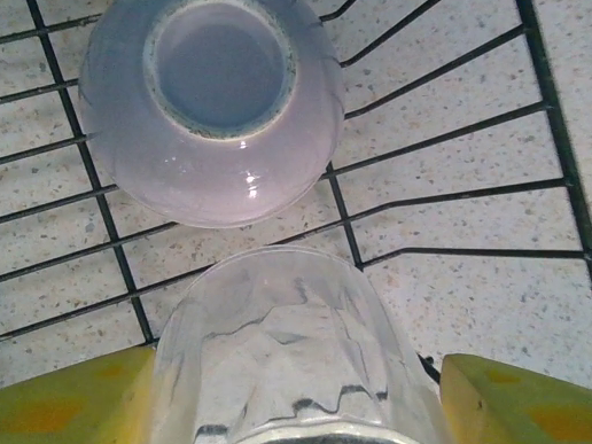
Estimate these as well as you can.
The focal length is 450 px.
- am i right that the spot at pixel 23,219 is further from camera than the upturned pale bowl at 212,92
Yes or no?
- Yes
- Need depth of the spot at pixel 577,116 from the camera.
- About 27.4 cm from the camera.
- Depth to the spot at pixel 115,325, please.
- 23.2 cm from the camera.
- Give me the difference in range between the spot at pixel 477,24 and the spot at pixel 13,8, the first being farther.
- 4.3 cm farther.
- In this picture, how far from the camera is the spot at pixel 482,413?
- The spot at pixel 482,413 sits about 7.2 cm away.
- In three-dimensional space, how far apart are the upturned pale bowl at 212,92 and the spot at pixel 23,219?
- Just about 13.9 cm.
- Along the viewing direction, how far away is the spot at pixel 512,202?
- Depth: 26.8 cm.
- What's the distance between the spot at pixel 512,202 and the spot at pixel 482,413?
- 22.4 cm
